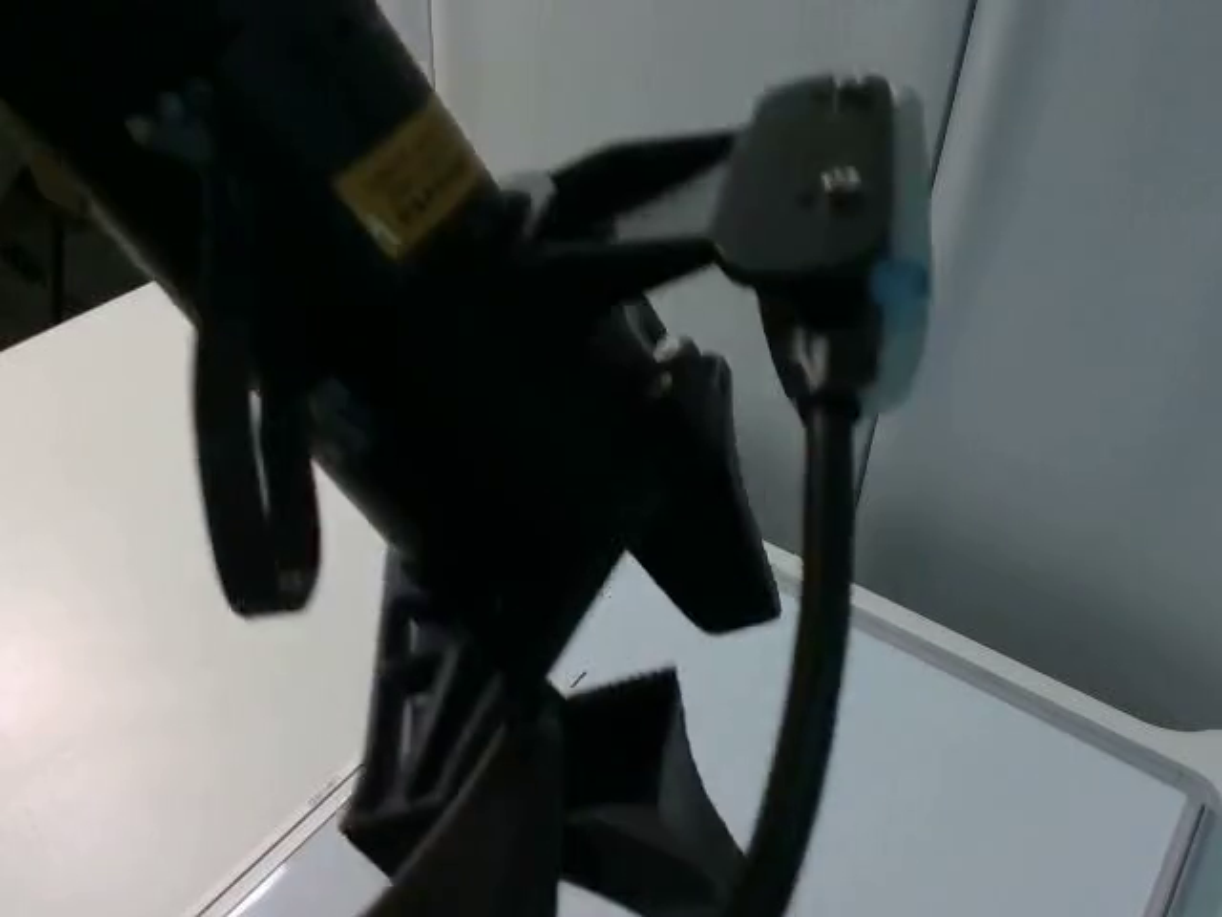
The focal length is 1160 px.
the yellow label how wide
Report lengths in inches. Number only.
0.6
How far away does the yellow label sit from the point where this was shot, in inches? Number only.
6.7
